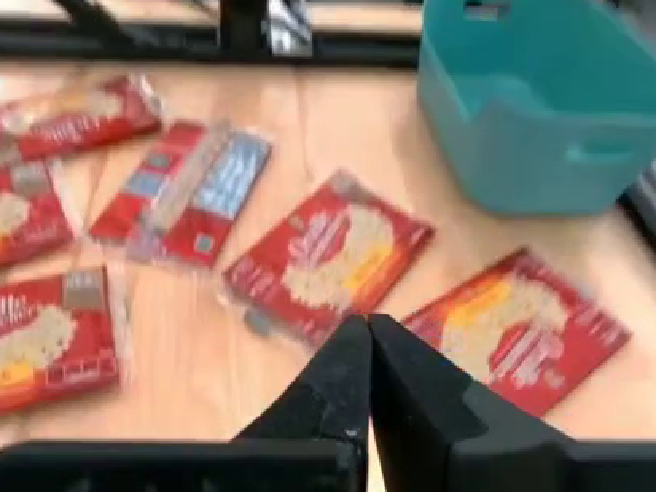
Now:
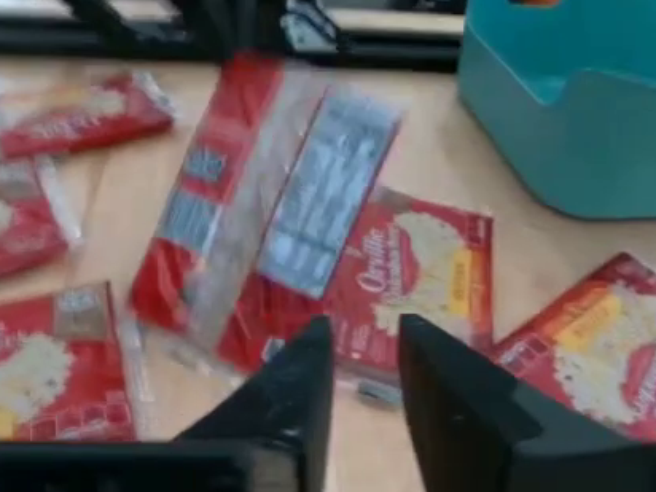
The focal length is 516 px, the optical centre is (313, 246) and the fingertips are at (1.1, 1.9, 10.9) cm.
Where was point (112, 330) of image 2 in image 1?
[106, 304]
